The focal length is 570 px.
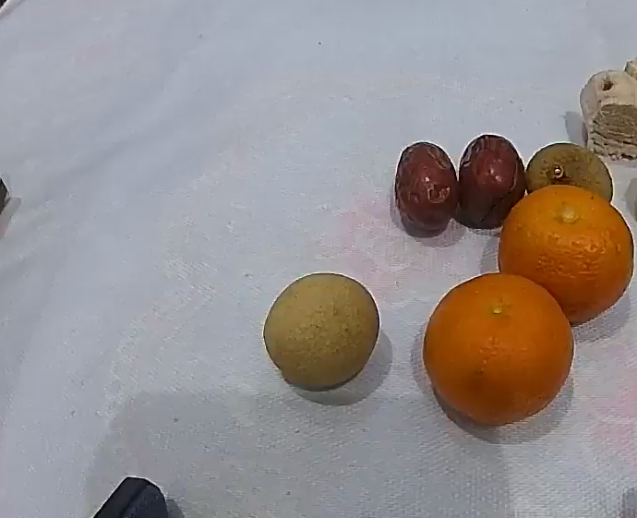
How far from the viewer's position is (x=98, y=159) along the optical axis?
202 mm

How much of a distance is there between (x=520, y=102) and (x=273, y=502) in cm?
16.3

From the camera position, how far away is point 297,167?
182 millimetres

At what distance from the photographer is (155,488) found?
0.106 meters

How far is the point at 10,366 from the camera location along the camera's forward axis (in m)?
0.143

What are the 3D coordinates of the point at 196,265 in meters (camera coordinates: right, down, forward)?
(-0.035, 0.001, 0.159)

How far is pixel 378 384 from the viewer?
0.127 metres

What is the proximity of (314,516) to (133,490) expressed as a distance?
1.47 inches

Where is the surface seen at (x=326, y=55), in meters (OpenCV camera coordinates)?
(0.001, -0.086, 0.232)

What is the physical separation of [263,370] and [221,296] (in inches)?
1.05

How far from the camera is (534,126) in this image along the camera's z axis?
0.187m

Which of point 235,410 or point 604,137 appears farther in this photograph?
point 604,137

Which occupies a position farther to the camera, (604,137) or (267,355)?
(604,137)

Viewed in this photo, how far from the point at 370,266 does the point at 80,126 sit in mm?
146

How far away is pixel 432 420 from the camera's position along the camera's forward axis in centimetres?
11.9

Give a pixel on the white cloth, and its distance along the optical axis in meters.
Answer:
(223, 102), 0.215 meters

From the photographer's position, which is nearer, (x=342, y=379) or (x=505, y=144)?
(x=342, y=379)

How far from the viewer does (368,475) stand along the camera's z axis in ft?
0.370
